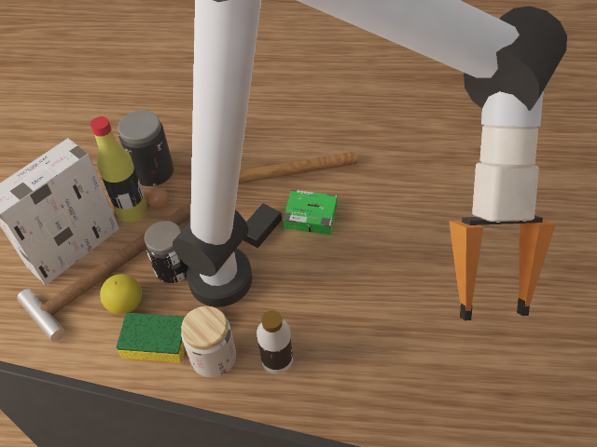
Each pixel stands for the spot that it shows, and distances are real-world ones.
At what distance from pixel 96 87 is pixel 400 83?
0.68 meters

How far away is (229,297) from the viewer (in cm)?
112.6

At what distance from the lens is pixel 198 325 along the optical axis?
39.49 inches

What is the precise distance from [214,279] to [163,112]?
1.624ft

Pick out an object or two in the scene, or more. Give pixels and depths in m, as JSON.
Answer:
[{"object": "hammer", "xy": [83, 284], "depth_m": 1.156}, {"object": "box", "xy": [55, 210], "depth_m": 1.106}]

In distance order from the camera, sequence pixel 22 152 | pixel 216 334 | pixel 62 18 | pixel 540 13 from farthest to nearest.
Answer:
pixel 62 18
pixel 22 152
pixel 216 334
pixel 540 13

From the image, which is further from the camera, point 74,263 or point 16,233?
point 74,263

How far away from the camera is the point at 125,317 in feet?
3.60

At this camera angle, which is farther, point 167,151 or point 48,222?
point 167,151

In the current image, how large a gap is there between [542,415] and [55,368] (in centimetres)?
77.1

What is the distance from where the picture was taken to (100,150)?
113.7cm

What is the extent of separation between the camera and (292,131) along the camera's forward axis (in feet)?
4.59

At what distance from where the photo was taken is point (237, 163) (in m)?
0.87

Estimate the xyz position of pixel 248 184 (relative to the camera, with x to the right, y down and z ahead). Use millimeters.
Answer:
(-98, -76, 1313)

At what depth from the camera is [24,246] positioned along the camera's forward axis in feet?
3.59

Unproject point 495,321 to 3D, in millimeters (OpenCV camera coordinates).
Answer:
(328, 164, 1111)

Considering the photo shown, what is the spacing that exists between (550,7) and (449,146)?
55.1cm

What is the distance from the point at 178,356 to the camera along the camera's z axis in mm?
1065
